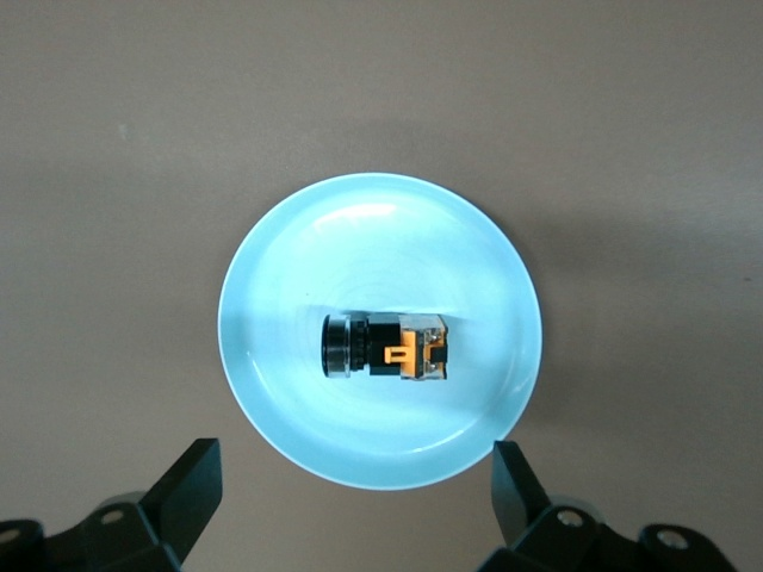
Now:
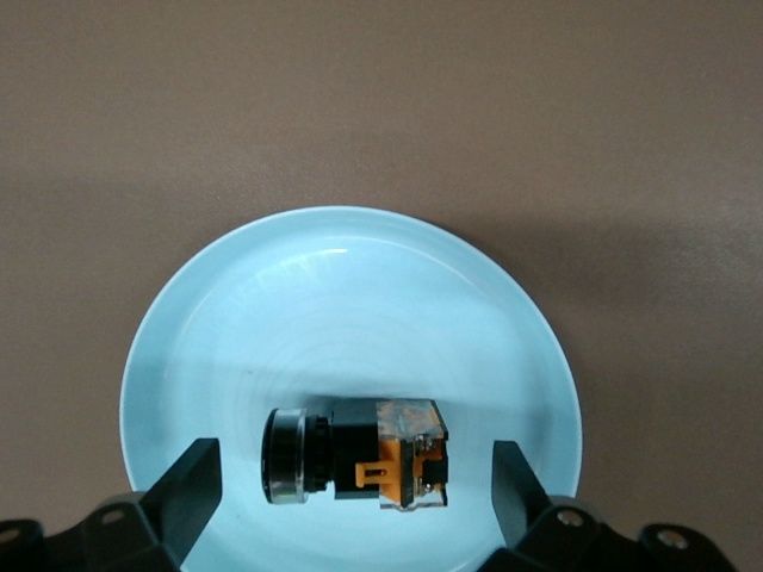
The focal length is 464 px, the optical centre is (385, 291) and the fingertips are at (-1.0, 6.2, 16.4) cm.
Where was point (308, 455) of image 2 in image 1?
[352, 344]
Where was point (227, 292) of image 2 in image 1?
[292, 236]
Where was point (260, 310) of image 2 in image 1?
[316, 248]
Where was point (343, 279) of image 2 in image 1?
[378, 227]
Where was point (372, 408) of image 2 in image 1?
[396, 316]
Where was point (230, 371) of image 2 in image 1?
[294, 291]
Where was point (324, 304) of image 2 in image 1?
[363, 244]
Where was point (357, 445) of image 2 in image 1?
[386, 337]
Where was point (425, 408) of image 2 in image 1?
[433, 318]
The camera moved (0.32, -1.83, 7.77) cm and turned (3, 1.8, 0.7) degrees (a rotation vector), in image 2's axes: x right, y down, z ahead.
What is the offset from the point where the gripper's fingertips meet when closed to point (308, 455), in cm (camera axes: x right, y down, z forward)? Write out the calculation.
In image 1: (352, 344)
Lens distortion: small
With the camera's turn undone = (352, 344) rotated by (-3, -1.8, -0.7) degrees = (338, 369)
Disparity in y = 369 - 455 = -86 px
Pixels from centre = 369 - 291 = 78 px
Depth = (focal length * move down - pixels from centre * move ahead) / disparity = (464 * (-1.83) - 78 * 7.77) / (-86) = (-849.12 - 606.06) / (-86) = -1455.18 / (-86) = 16.9 cm
Right of the camera = (x - centre x) * depth / focal length = (308 - 385) * 16.9 / 464 = -2.8 cm
Down from the camera = (y - centre y) * depth / focal length = (455 - 291) * 16.9 / 464 = 6.0 cm
From the fingertips = (right, down, depth) - fingertips = (-2.8, 6.0, 16.9) - (-1.0, 6.2, 16.4) = (-1.8, -0.2, 0.5) cm
Between the fingers? maybe
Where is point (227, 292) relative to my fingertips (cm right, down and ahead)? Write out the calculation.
In image 1: (292, 236)
Lens distortion: small
With the camera's turn undone = (292, 236) rotated by (-3, -1.8, -0.7) degrees = (277, 261)
Disparity in x = 277 - 227 = 50 px
Pixels from centre = 277 - 385 = -108 px
Depth = (focal length * move right - pixels from centre * move ahead) / disparity = (464 * 0.32 - (-108) * 7.77) / 50 = (148.48 - (-839.16)) / 50 = 987.64 / 50 = 19.8 cm
Right of the camera = (x - centre x) * depth / focal length = (227 - 385) * 19.8 / 464 = -6.7 cm
Down from the camera = (y - centre y) * depth / focal length = (292 - 291) * 19.8 / 464 = 0.0 cm
From the fingertips = (right, down, depth) - fingertips = (-6.7, 0.0, 19.8) - (-1.0, 6.2, 16.4) = (-5.7, -6.2, 3.4) cm
Between the fingers? no
